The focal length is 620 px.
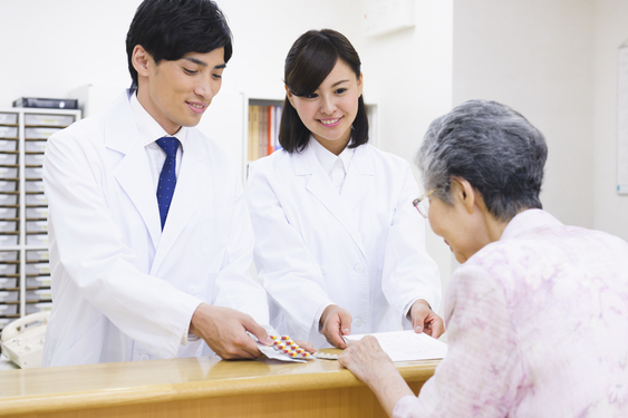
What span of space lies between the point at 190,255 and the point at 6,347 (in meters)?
1.12

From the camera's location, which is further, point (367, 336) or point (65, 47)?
point (65, 47)

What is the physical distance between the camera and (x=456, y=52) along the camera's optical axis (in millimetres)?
3682

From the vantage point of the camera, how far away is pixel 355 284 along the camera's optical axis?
187 centimetres

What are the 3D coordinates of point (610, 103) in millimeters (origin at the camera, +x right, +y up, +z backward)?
(1939, 693, -4011)

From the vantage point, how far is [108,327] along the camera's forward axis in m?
1.51

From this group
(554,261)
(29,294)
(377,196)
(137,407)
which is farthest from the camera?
(29,294)

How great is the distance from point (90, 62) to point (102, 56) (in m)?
0.09

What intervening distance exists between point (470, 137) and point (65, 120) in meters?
3.20

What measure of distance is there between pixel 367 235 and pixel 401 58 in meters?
2.56

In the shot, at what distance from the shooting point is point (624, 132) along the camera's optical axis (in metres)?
3.91

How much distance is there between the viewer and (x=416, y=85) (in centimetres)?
403

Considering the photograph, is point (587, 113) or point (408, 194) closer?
point (408, 194)

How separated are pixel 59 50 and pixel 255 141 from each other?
1406 millimetres

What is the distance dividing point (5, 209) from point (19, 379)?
2.77 metres

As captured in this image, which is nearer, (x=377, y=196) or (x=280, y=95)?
(x=377, y=196)

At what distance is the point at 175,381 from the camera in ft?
3.60

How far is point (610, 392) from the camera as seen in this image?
2.73 feet

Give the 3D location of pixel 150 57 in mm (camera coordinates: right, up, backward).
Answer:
(-406, 376, -1541)

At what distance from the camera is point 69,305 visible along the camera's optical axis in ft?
4.89

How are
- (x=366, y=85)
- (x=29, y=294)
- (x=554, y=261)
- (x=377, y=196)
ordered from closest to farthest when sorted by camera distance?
(x=554, y=261) < (x=377, y=196) < (x=29, y=294) < (x=366, y=85)

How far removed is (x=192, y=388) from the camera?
1074 millimetres

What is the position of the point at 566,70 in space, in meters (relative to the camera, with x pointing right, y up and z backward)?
(1.64, 0.90, -4.01)
